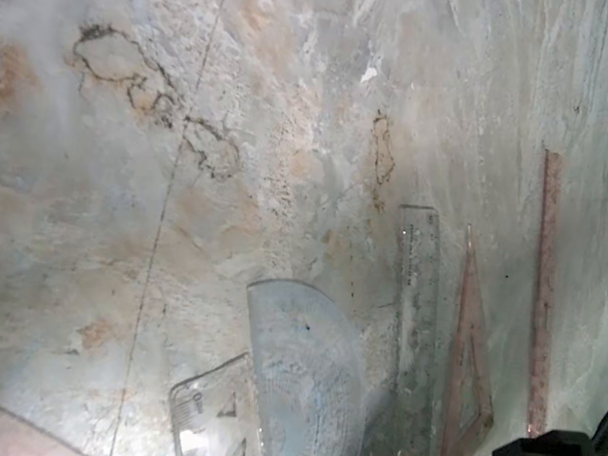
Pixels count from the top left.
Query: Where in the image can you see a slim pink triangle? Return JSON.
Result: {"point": [469, 372]}
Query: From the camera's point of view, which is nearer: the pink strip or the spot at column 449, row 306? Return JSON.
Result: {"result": "spot at column 449, row 306"}
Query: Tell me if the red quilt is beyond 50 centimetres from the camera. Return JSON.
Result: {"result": null}
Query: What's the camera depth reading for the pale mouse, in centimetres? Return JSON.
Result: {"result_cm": null}
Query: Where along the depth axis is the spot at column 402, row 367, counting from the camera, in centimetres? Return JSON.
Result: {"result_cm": 23.4}
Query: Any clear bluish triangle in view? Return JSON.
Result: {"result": false}
